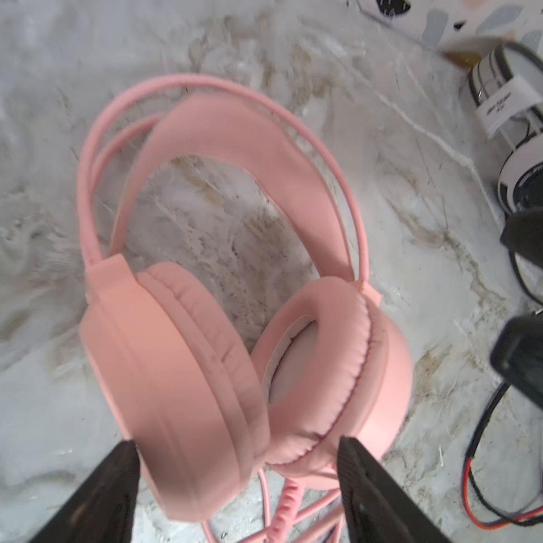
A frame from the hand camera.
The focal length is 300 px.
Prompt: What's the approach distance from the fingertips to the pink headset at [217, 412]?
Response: 11 mm along the approach axis.

